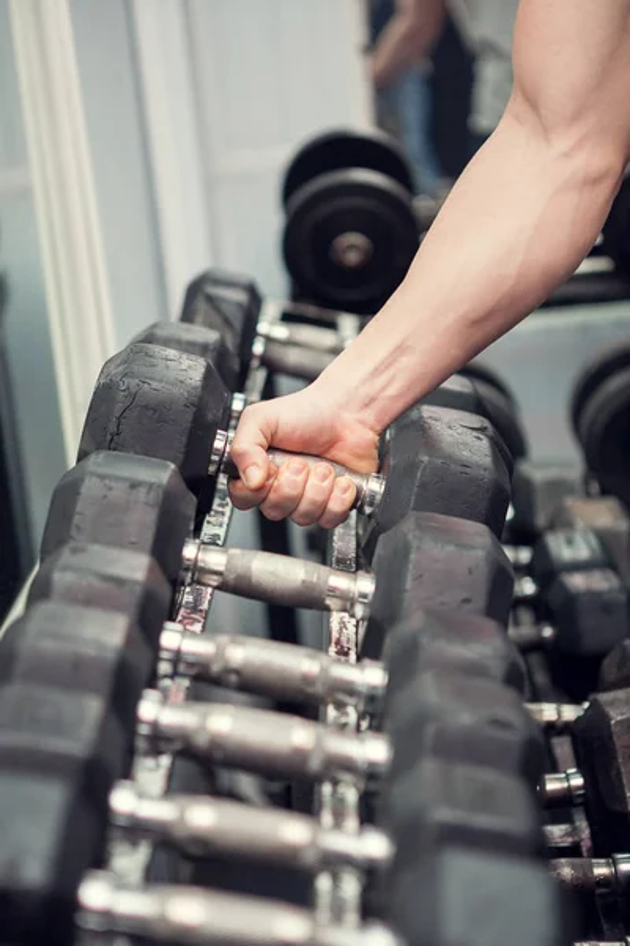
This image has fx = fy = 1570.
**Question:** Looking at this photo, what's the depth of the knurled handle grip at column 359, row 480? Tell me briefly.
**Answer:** 4.0 feet.

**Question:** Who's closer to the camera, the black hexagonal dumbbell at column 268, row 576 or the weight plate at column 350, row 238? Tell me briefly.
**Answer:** I'd say the black hexagonal dumbbell.

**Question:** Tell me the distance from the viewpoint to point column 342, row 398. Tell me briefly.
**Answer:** Somewhere near 4.2 feet.

